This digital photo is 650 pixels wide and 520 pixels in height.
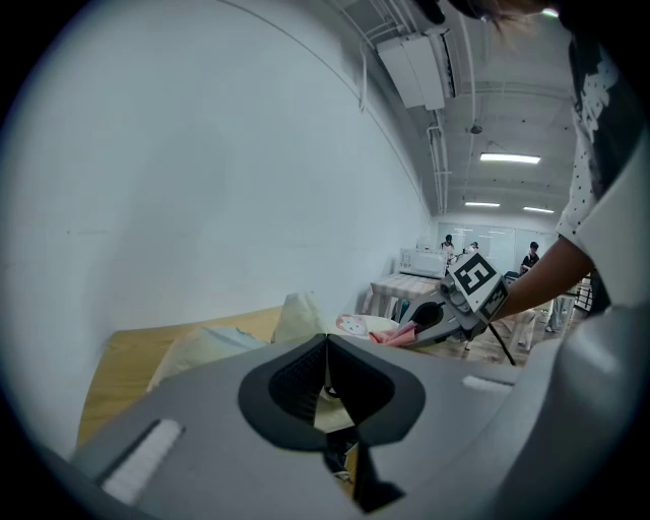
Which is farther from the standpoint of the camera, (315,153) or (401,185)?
(401,185)

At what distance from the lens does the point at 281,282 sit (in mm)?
574

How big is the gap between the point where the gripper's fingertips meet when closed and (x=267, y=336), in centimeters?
34.3

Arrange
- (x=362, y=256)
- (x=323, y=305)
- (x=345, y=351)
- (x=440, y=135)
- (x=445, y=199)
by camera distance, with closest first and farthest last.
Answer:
(x=345, y=351)
(x=323, y=305)
(x=362, y=256)
(x=440, y=135)
(x=445, y=199)

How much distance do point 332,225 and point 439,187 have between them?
3623 mm

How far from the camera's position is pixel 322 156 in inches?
25.76

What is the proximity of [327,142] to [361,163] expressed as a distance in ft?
1.119

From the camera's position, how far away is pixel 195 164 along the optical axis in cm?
30.5

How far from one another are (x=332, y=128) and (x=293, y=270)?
0.778 meters

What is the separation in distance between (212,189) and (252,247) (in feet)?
0.704

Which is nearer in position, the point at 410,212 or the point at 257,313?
the point at 257,313

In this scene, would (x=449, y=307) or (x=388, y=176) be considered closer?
(x=449, y=307)

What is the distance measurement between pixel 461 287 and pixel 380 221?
1119 mm

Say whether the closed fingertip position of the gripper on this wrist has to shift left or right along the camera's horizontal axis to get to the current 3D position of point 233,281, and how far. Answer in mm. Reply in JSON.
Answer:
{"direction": "left", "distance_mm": 296}

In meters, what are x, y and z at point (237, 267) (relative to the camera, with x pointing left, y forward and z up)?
(0.276, 0.442, -0.028)

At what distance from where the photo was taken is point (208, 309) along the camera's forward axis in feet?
1.248

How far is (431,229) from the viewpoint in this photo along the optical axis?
13.712 feet

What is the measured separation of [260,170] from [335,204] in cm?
41.6

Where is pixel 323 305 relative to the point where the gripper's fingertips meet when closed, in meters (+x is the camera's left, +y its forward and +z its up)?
(0.015, 0.670, -0.190)

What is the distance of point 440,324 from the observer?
196mm

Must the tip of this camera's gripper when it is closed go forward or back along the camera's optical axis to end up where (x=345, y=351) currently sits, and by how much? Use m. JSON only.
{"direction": "back", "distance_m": 0.026}

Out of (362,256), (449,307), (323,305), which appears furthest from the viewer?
(362,256)

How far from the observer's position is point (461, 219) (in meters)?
3.605

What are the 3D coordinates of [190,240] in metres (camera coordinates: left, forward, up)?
(0.361, 0.332, 0.050)

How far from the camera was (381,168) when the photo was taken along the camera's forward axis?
115.9cm

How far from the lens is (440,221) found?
4.035 m

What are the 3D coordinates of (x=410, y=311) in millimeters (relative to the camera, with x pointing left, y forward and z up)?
(-157, 250, -96)
